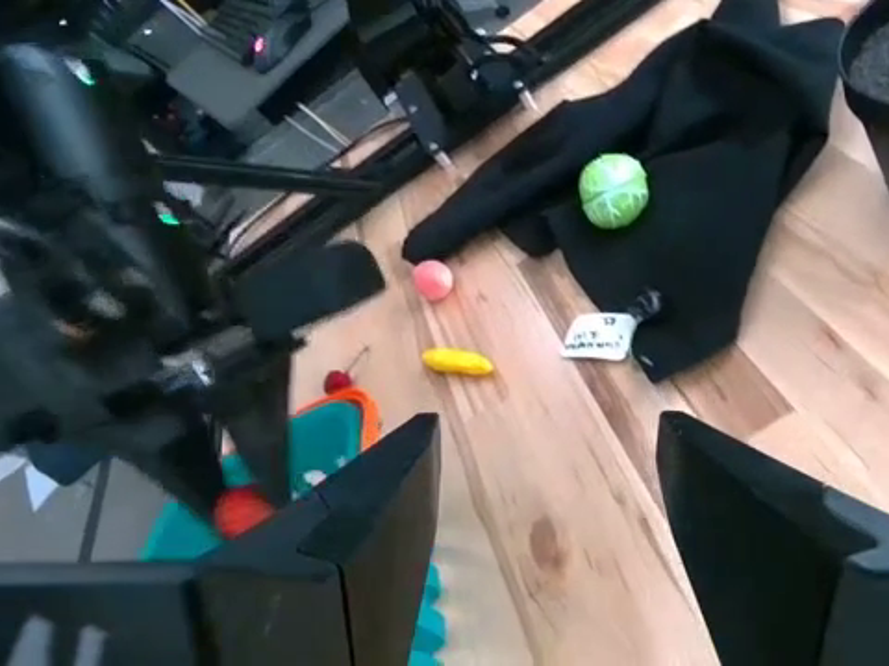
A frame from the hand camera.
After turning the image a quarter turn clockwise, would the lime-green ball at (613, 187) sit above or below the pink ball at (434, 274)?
below

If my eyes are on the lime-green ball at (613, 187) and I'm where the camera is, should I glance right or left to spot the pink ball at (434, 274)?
left

